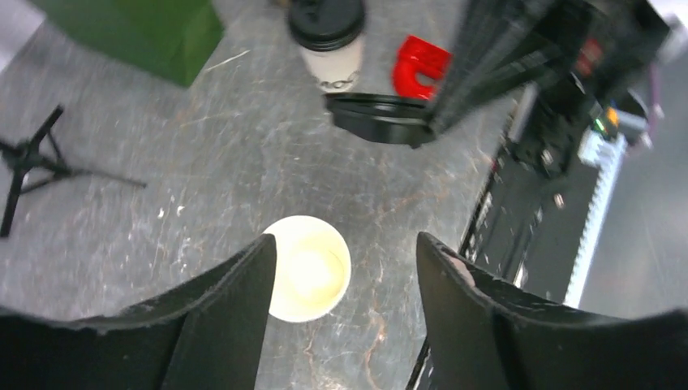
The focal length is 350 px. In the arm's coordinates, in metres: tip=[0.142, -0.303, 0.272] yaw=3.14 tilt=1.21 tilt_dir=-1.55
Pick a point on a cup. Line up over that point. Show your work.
Cup: pixel (314, 259)
Where the gripper would land: (365, 286)
Gap right in the picture ≈ -0.042 m
Gap up in the picture ≈ 0.016 m
Picture right, in the arm's axes = (cos(yaw), sin(yaw)) = (cos(3.14), sin(3.14)) = (-1.000, 0.002)
Picture up, in the arm's axes = (-sin(yaw), cos(yaw)) = (-0.002, -1.000)
Move = gap right * picture right + gap up * picture up = -0.042 * (-1.000, 0.002) + 0.016 * (-0.002, -1.000) = (0.042, -0.016) m
New position = tip + move = (0.142, -0.303) + (0.042, -0.016) = (0.184, -0.319) m
Length of the move = sqrt(0.042^2 + (-0.016)^2) = 0.045 m
Lined up already (within 0.02 m)? 0.045 >= 0.02, so no
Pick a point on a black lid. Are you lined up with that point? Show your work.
Black lid: pixel (325, 20)
Where the gripper would land: (365, 286)
Gap right in the picture ≈ -0.030 m
Gap up in the picture ≈ 0.258 m
Picture right, in the arm's axes = (cos(yaw), sin(yaw)) = (cos(3.14), sin(3.14)) = (-1.000, 0.002)
Picture up, in the arm's axes = (-sin(yaw), cos(yaw)) = (-0.002, -1.000)
Move = gap right * picture right + gap up * picture up = -0.030 * (-1.000, 0.002) + 0.258 * (-0.002, -1.000) = (0.029, -0.258) m
New position = tip + move = (0.142, -0.303) + (0.029, -0.258) = (0.171, -0.561) m
Length of the move = sqrt(0.029^2 + (-0.258)^2) = 0.260 m
Lined up (within 0.02 m)? 0.260 >= 0.02, so no
